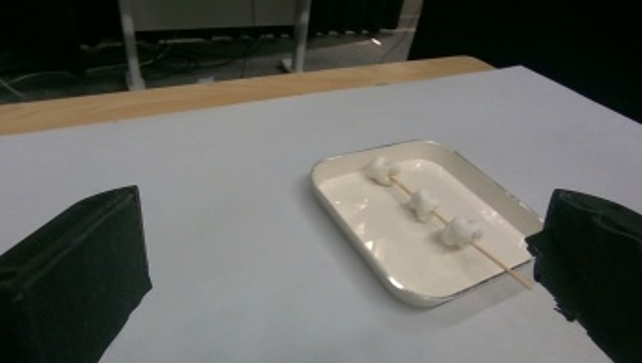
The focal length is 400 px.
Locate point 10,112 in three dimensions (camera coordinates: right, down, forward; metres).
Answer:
(-0.317, -0.070, 0.389)

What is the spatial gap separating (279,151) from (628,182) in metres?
0.348

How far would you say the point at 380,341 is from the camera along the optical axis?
23.0cm

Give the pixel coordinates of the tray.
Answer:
(345, 209)

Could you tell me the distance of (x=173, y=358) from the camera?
0.204 meters

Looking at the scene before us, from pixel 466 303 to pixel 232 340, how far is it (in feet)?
0.495

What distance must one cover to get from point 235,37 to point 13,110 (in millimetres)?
1961

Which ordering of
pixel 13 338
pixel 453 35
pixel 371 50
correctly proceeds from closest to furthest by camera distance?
pixel 13 338, pixel 453 35, pixel 371 50

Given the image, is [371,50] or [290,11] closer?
[290,11]

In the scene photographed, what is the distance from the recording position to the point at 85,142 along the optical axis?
337 millimetres

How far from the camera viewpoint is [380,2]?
2.562m

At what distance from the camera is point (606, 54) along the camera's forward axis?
0.938 meters

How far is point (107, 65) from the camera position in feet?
5.732

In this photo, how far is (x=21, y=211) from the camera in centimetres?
26.6

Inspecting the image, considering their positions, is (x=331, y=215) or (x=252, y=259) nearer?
(x=252, y=259)

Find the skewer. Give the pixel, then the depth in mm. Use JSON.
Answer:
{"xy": [422, 208], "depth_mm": 313}

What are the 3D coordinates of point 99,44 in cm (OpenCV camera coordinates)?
(-99.0, -61.2, 173.6)

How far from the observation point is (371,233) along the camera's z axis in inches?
11.70

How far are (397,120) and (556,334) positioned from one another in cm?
26.1
